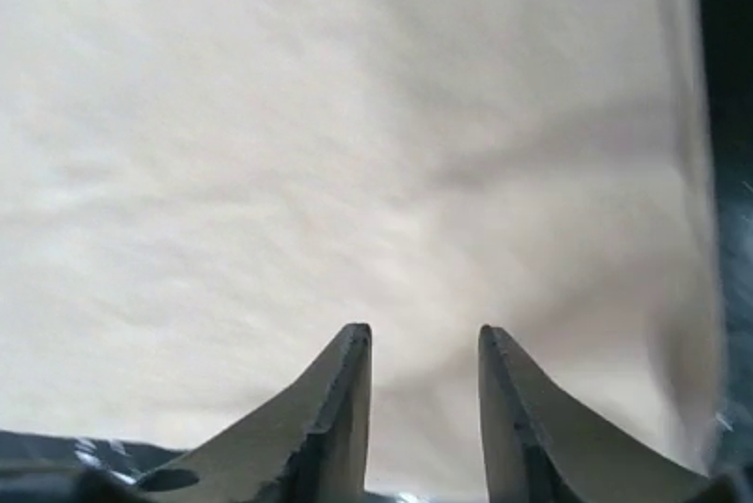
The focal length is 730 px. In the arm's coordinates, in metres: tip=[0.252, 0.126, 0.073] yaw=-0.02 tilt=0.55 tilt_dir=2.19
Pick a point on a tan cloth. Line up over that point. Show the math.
Tan cloth: at (210, 77)
Where the gripper would land: (506, 223)
Gap right in the image ≈ -0.092 m
Gap up in the image ≈ 0.035 m
Image right, in the arm's axes = (cos(yaw), sin(yaw)) = (cos(-0.02), sin(-0.02)) = (1.000, -0.020)
Image up, in the arm's axes = (-sin(yaw), cos(yaw)) = (0.020, 1.000)
Move = gap right · image right + gap up · image up = -0.092 · (1.000, -0.020) + 0.035 · (0.020, 1.000) = (-0.091, 0.037) m
Goal = tip + move = (0.252, 0.126) + (-0.091, 0.037) = (0.161, 0.163) m
Length of the move = √((-0.091)² + 0.037²) = 0.098 m
Lined up to begin with (within 0.02 m)? 0.098 ≥ 0.02, so no
